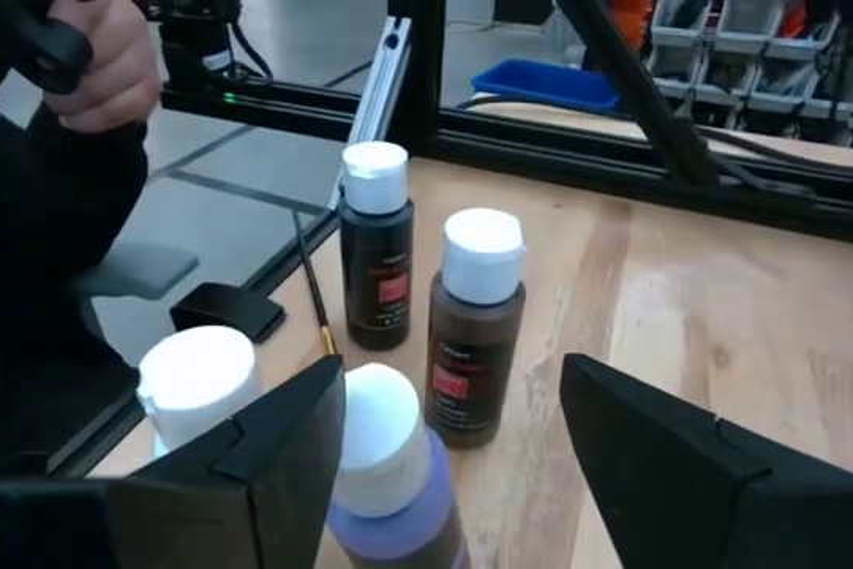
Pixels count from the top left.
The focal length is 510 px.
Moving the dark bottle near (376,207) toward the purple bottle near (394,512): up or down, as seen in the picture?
down
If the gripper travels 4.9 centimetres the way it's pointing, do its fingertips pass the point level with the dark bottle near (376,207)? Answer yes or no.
no
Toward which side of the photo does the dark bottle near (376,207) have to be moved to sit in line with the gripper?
right
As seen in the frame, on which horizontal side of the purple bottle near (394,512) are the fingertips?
right
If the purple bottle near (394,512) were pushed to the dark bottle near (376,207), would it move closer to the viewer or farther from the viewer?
farther
